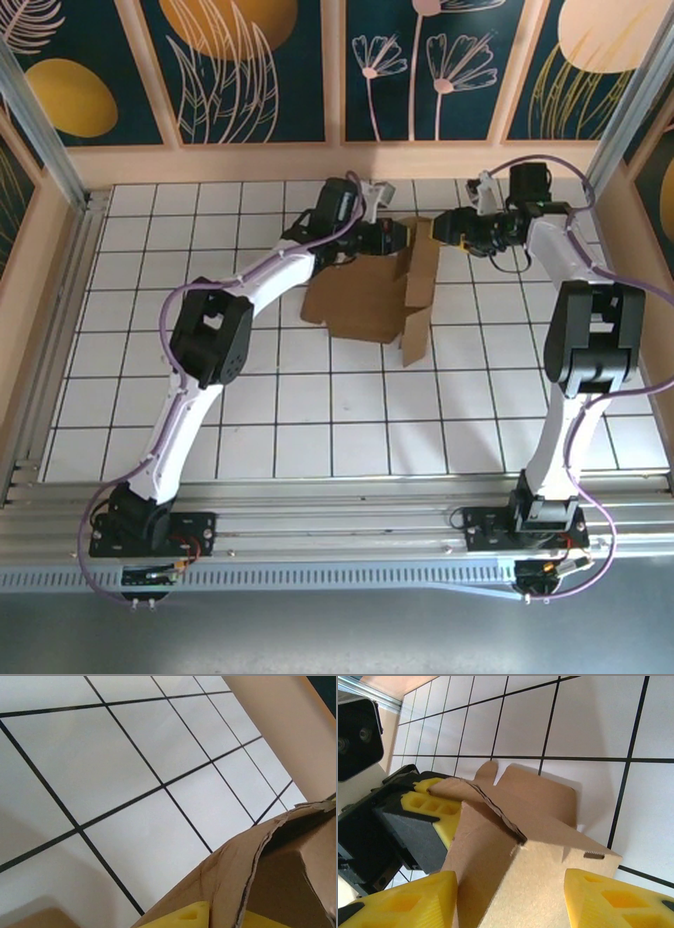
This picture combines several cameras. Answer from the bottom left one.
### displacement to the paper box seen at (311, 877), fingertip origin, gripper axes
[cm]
right 3.0; up 2.1; back 0.5

